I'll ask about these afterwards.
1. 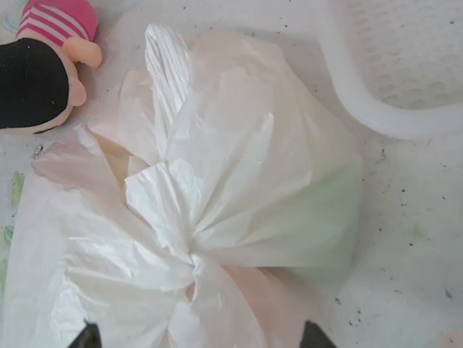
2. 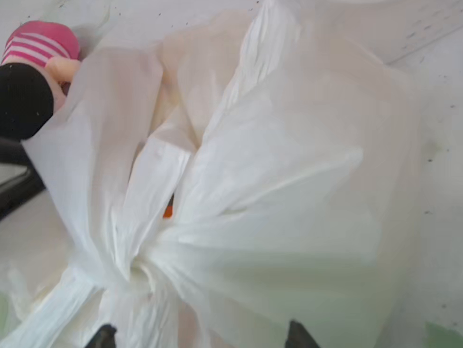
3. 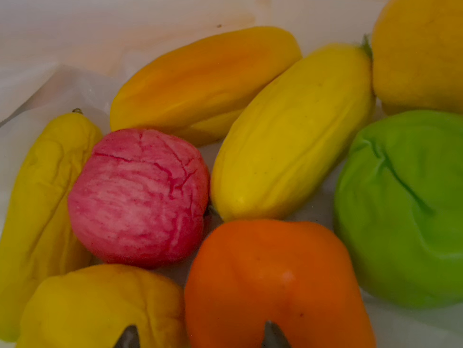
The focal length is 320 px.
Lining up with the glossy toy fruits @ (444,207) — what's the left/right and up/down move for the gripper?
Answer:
right 8.5 centimetres, then up 2.4 centimetres
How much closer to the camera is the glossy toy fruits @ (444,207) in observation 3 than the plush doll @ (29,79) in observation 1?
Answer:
20.2 centimetres
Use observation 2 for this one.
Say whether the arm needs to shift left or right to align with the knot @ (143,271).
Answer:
left
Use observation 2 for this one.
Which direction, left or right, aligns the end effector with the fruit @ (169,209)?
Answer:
left
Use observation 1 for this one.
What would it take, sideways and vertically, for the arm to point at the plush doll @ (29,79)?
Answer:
left 16.3 centimetres, then up 1.2 centimetres
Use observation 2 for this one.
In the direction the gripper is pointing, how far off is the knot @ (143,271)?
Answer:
3.2 centimetres
